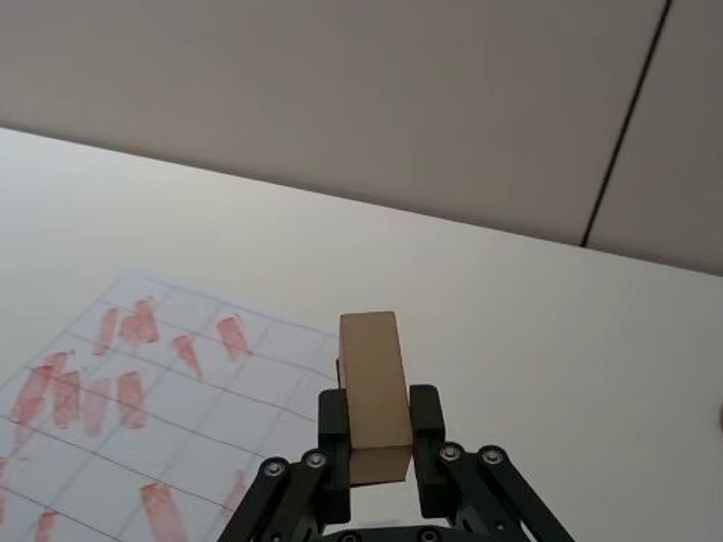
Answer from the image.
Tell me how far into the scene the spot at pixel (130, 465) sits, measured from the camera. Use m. Roughly 0.310 m
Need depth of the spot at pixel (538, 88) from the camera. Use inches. Roughly 15.8 in
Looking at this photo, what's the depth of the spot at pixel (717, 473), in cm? Roughly 31.7 cm
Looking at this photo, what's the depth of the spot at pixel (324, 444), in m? Roughly 0.158 m
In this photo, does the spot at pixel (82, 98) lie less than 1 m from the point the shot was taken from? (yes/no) Yes
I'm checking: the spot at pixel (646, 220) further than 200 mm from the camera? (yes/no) Yes
